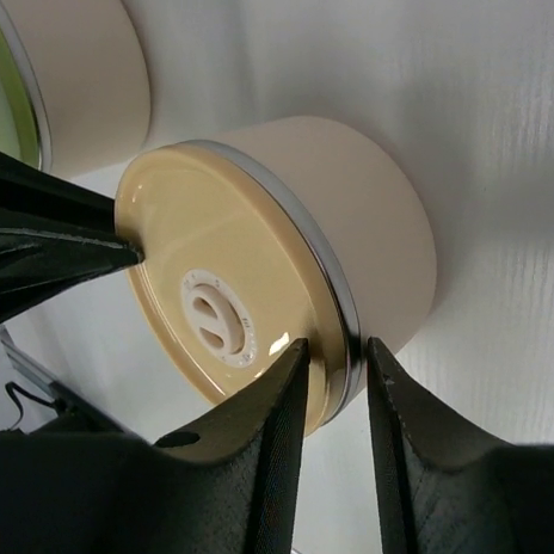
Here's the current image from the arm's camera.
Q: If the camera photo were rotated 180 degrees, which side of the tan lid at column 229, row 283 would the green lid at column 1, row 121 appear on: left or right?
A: right
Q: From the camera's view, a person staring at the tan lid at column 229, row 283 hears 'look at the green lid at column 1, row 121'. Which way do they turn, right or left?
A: left
